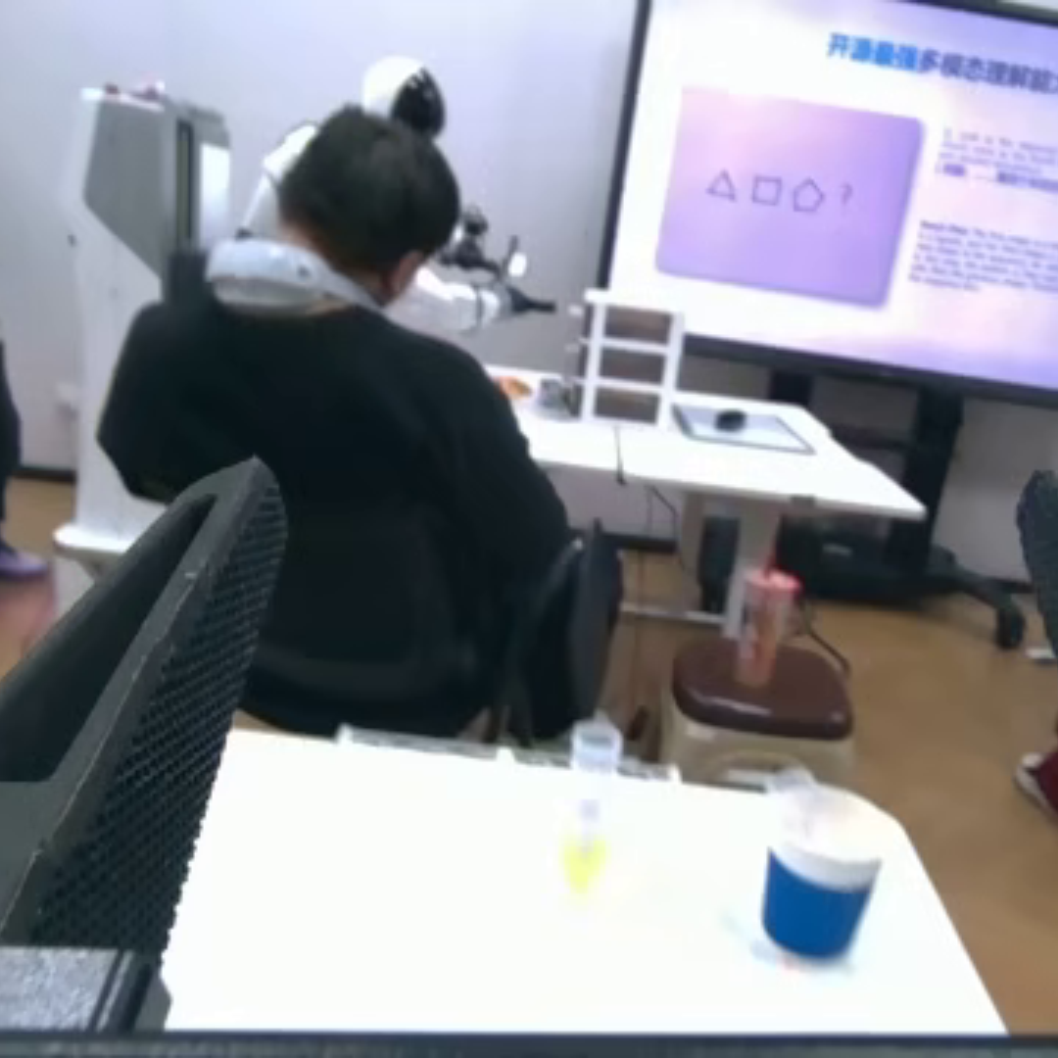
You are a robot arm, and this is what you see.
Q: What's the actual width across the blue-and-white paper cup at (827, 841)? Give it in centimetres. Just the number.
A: 6.6
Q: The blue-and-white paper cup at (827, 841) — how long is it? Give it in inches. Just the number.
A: 4.1
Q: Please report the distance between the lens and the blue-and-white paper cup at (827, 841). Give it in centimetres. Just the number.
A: 58.0
